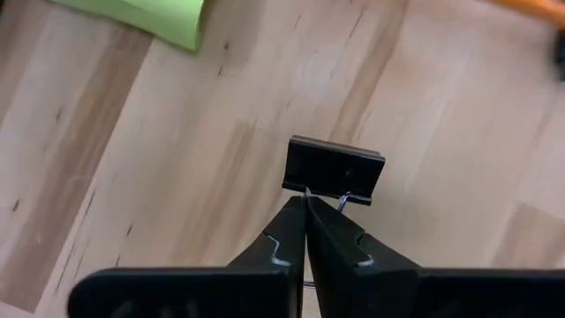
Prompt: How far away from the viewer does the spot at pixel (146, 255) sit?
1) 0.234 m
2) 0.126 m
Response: 2

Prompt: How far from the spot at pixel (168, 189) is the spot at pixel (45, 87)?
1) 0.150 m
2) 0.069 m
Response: 2

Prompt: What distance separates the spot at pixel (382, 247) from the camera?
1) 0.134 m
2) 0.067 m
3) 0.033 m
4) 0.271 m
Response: 2

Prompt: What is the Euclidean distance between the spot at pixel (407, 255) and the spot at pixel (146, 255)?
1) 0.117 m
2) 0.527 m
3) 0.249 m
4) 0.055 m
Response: 1

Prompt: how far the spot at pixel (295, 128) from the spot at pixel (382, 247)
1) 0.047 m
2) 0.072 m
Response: 2

